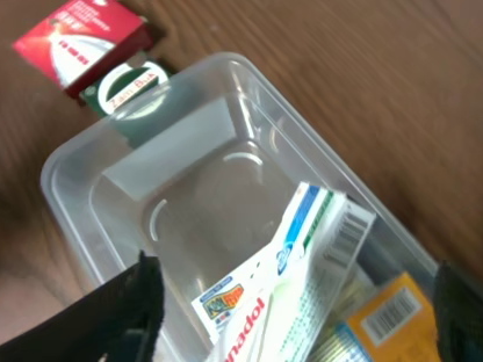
How far forward until the jaws are level with the red box at (91, 35) in metres? Answer in JSON. -> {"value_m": 0.25}
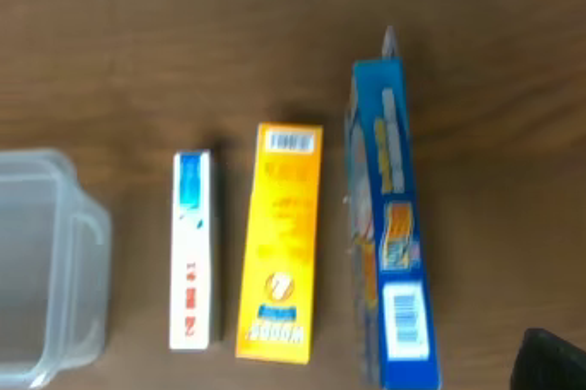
How far forward until the jaws are level with the blue box at (384, 218) in metres? Answer in JSON. -> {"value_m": 0.17}
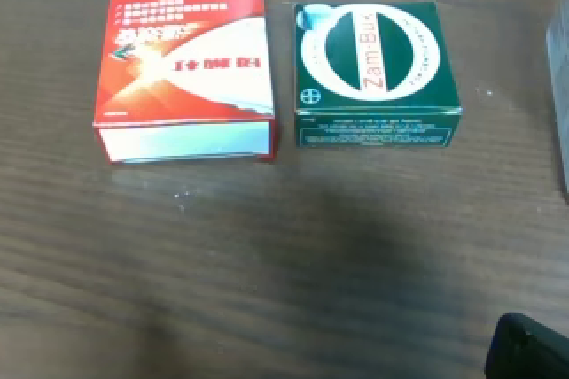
How far forward until the jaws are level with the green box at (376, 89) in metres? Answer in JSON. -> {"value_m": 0.14}
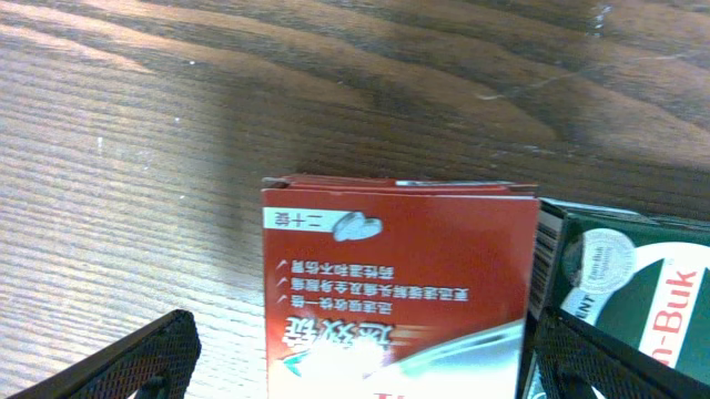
How far forward until the jaws are level with the green box at (622, 259) in metres? Answer in JSON. -> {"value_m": 0.01}
